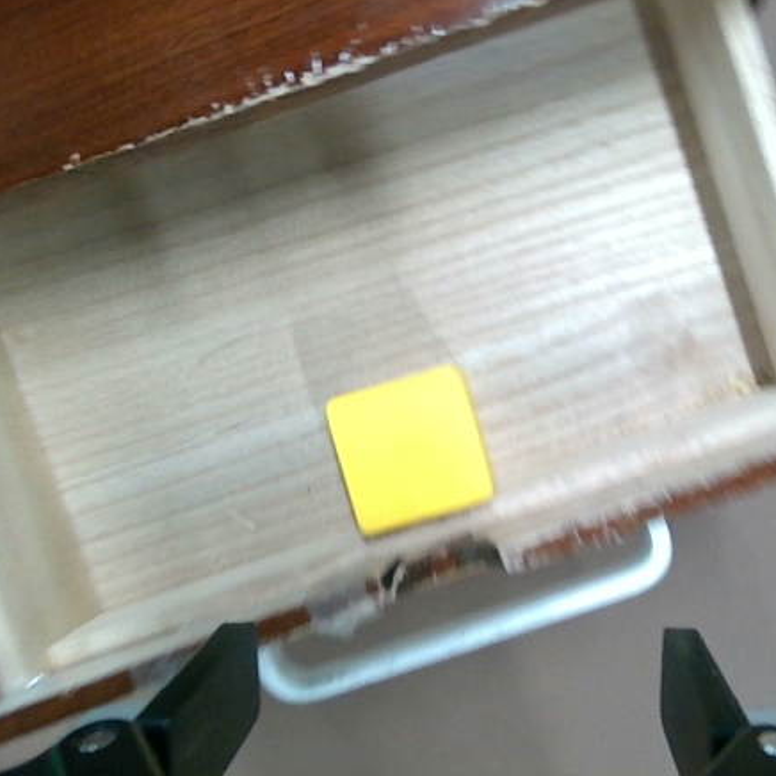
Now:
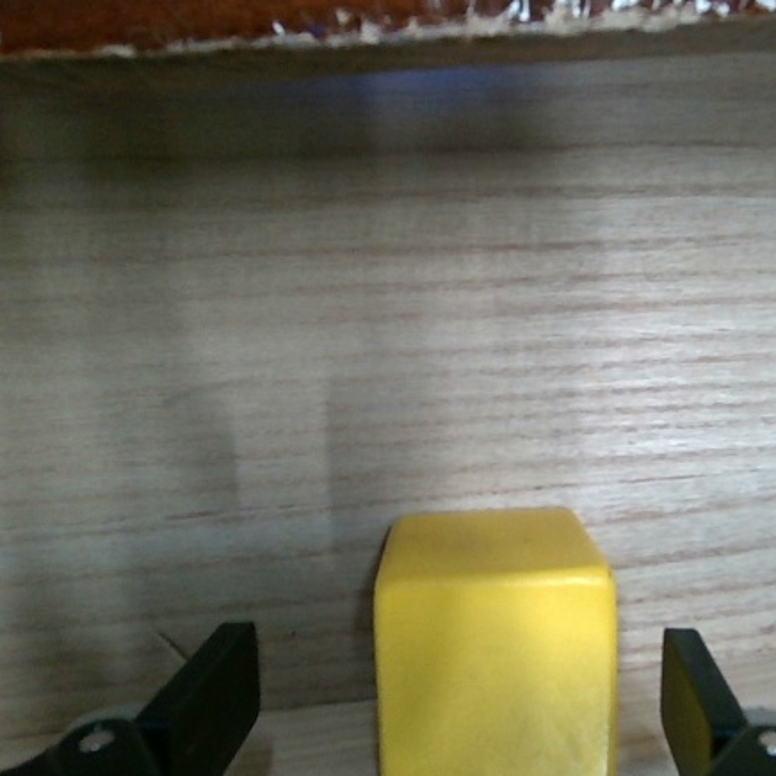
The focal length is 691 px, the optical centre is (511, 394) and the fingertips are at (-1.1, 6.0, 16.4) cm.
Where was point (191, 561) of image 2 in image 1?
[236, 457]
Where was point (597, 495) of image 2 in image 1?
[475, 356]
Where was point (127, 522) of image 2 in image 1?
[193, 441]
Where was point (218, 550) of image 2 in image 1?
[251, 446]
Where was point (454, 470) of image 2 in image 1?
[382, 361]
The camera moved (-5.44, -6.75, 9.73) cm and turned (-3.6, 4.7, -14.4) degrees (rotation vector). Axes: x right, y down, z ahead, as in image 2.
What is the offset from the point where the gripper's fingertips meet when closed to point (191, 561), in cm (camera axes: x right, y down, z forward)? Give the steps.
In image 1: (236, 457)
Lens distortion: small
With the camera's turn undone = (236, 457) rotated by (3.6, -4.7, 14.4) degrees = (167, 335)
Parallax in y = 335 - 561 = -226 px
Pixels from centre = 335 - 394 = -59 px
Depth = (focal length * move down - pixels from centre * move ahead) / parallax = (691 * (-6.75) - (-59) * 9.73) / (-226) = (-4664.25 - (-574.07)) / (-226) = -4090.18 / (-226) = 18.1 cm
Right of the camera = (x - centre x) * depth / focal length = (191 - 511) * 18.1 / 691 = -8.4 cm
Down from the camera = (y - centre y) * depth / focal length = (561 - 394) * 18.1 / 691 = 4.4 cm
Offset = (right, down, depth) - fingertips = (-8.4, 4.4, 18.1) - (-1.1, 6.0, 16.4) = (-7.3, -1.6, 1.7) cm
Between the fingers? no
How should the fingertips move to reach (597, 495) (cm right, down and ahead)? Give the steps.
In image 1: (475, 356)
Lens distortion: small
With the camera's turn undone = (475, 356) rotated by (3.6, -4.7, 14.4) degrees = (434, 297)
Parallax in y = 297 - 495 = -198 px
Pixels from centre = 297 - 394 = -97 px
Depth = (focal length * move down - pixels from centre * move ahead) / parallax = (691 * (-6.75) - (-97) * 9.73) / (-198) = (-4664.25 - (-943.81)) / (-198) = -3720.44 / (-198) = 18.8 cm
Right of the camera = (x - centre x) * depth / focal length = (597 - 511) * 18.8 / 691 = 2.3 cm
Down from the camera = (y - centre y) * depth / focal length = (495 - 394) * 18.8 / 691 = 2.7 cm
Offset = (right, down, depth) - fingertips = (2.3, 2.7, 18.8) - (-1.1, 6.0, 16.4) = (3.4, -3.3, 2.4) cm
Between the fingers? no
